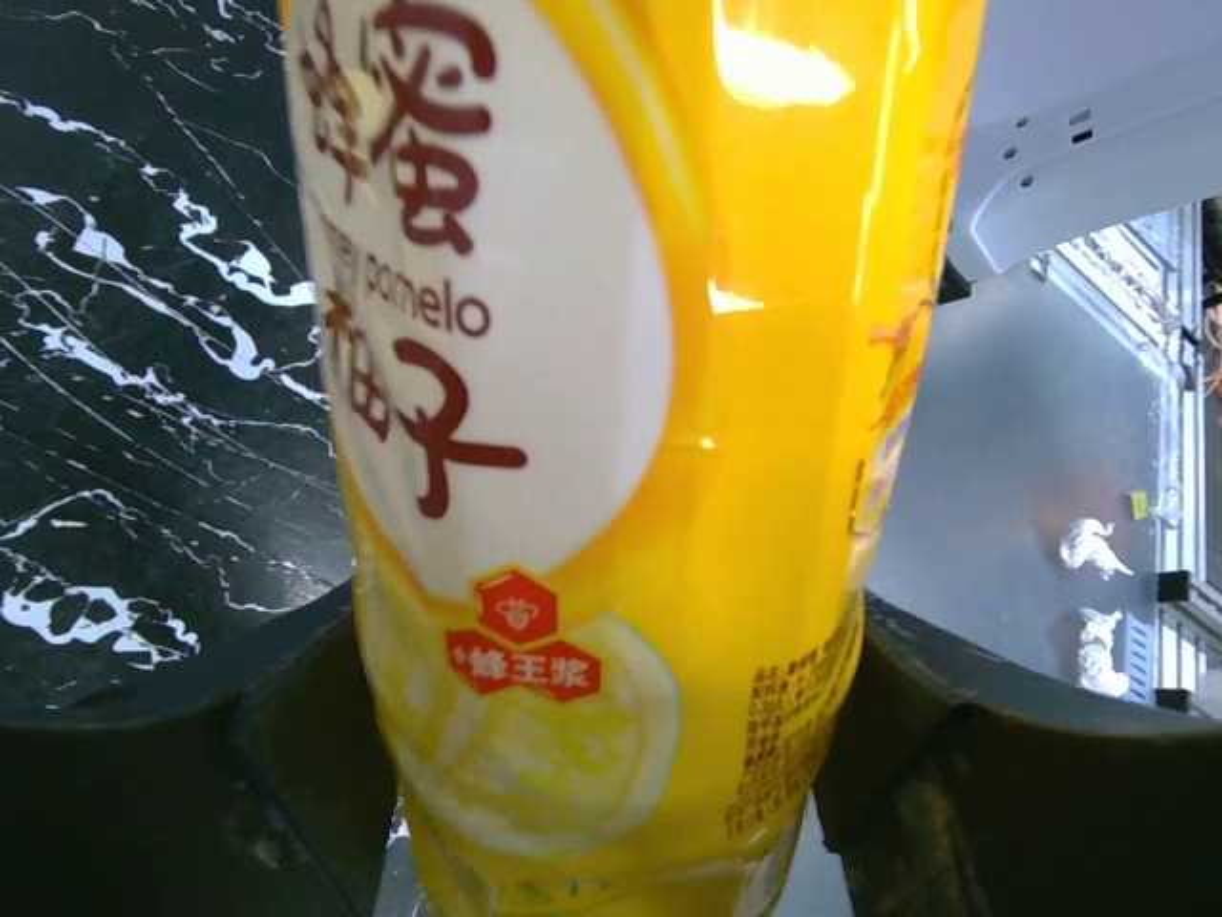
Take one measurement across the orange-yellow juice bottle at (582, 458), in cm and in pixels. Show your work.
Physical span ≈ 5.6 cm
Edge pixels: (338, 458), (898, 458)
Apparent span = 898 − 338 = 560 px
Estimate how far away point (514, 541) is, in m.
0.07
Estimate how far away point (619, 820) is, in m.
0.08
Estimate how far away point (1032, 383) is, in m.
0.66
